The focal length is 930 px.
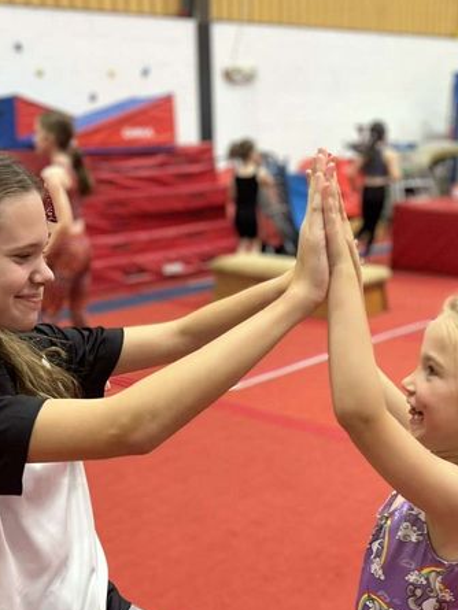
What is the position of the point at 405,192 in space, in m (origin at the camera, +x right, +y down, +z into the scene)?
(2.40, -1.50, 12.92)

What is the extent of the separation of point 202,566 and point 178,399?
6.87ft

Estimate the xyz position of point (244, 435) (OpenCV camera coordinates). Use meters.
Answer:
(0.08, 0.65, 4.56)

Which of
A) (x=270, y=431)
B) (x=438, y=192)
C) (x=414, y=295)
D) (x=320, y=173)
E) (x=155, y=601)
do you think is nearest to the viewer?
(x=320, y=173)

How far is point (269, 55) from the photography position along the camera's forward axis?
11446 millimetres

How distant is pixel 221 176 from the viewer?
10.00 m

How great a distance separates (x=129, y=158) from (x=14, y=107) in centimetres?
121

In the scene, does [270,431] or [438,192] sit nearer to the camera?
[270,431]

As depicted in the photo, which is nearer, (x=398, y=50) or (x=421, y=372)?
(x=421, y=372)

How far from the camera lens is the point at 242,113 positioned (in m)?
11.2

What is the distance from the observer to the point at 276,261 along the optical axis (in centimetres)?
721

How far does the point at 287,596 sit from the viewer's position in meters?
2.96

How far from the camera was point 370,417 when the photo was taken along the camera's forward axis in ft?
4.01

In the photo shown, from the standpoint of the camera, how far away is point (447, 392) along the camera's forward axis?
4.57 ft

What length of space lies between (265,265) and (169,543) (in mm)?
3950

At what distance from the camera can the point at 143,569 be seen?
125 inches

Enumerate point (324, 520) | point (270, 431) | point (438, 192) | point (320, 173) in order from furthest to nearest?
point (438, 192), point (270, 431), point (324, 520), point (320, 173)

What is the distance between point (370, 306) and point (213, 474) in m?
3.44

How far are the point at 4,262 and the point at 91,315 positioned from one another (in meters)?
6.19

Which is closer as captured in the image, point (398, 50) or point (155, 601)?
point (155, 601)

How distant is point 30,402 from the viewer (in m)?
1.24

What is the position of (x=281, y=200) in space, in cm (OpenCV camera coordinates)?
(52, -99, 925)

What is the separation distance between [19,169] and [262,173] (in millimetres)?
7933
